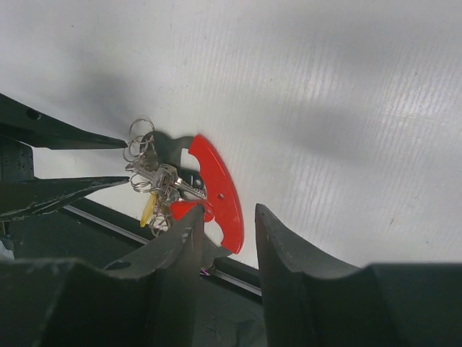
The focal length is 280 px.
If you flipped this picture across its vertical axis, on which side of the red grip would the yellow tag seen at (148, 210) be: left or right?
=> right
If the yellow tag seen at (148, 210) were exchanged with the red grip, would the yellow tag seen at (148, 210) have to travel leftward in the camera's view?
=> no
